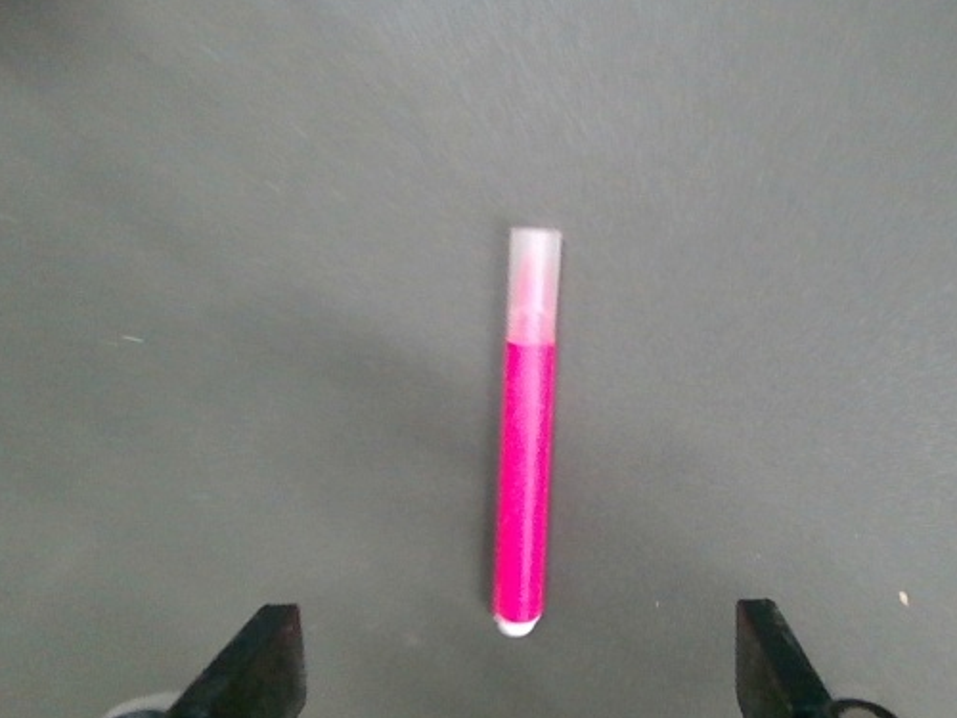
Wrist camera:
I need to line up with the pink marker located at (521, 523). How far sideways? No need to be exact. Use a full sentence.
Answer: The lateral move that lines the hand up with the pink marker is 5 mm left.
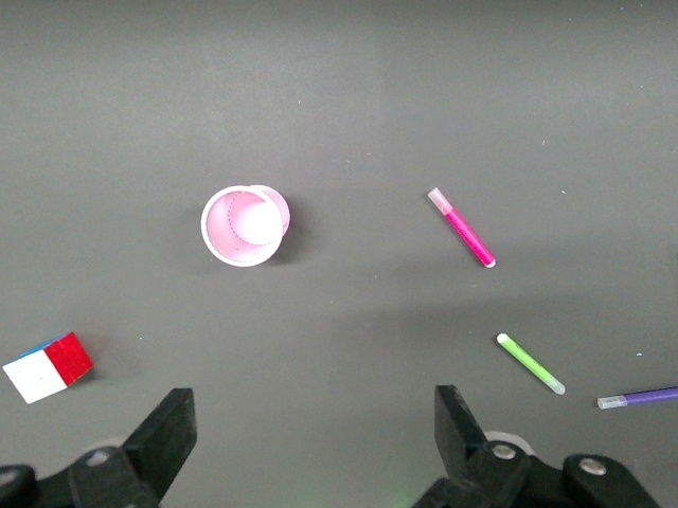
I need to line up with the pink marker. How far sideways? No need to be exact. Use a full sentence.
Answer: The lateral move that lines the hand up with the pink marker is 155 mm right.
